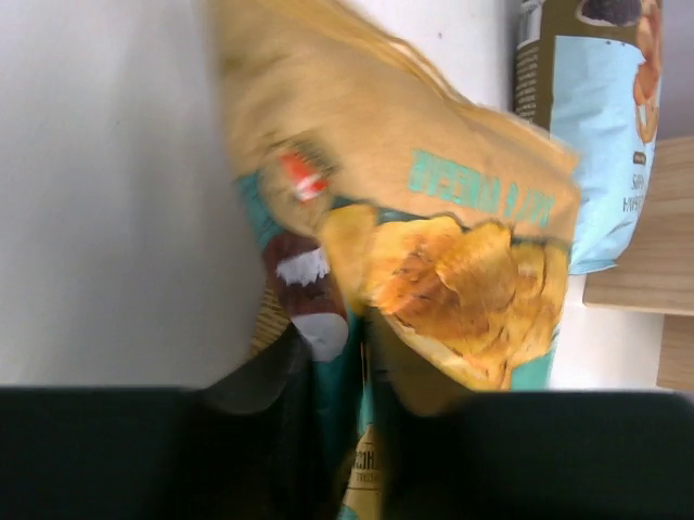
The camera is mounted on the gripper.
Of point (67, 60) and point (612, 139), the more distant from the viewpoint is point (612, 139).
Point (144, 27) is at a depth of 6.0 inches.
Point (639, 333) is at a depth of 23.9 inches.
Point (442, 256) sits 5.9 inches from the camera.
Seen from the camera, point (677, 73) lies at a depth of 18.7 inches.
